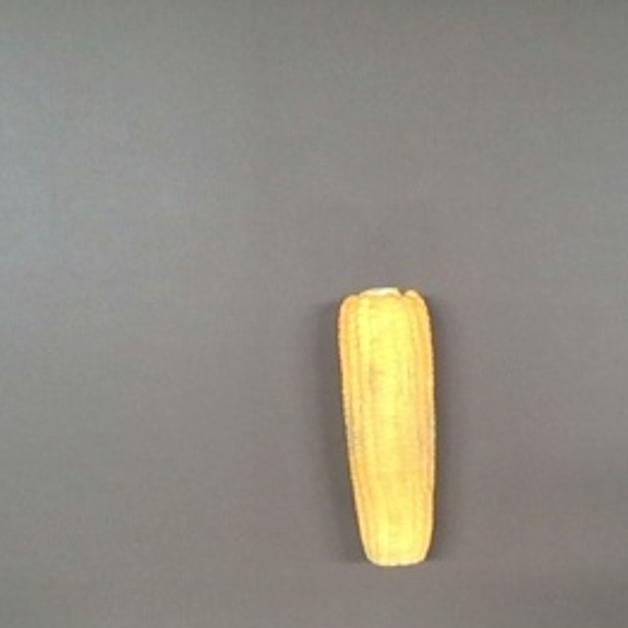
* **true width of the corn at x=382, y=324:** 1.9 inches.
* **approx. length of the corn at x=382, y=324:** 6.0 inches.
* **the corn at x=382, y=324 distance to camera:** 19.6 inches.
